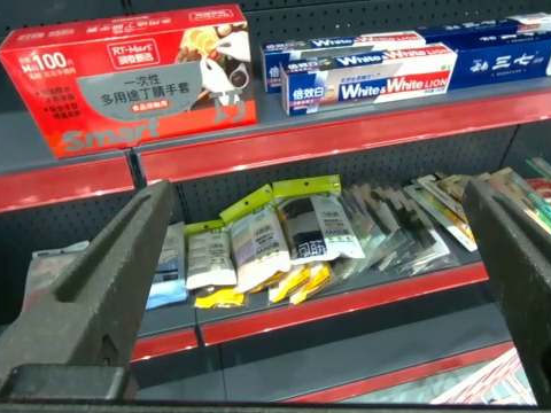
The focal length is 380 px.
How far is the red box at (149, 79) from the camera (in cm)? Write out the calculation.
Actual span ≈ 22.7 cm
Endpoints: (21, 95), (250, 68)
Span in the image = √((250 − 21)² + (95 − 68)²) = 231 px
Distance = focal length × actual span ÷ span in the image = 380 × 22.7 ÷ 231 = 37.3 cm
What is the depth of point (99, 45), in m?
0.358
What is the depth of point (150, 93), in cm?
39.8
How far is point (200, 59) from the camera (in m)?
0.389
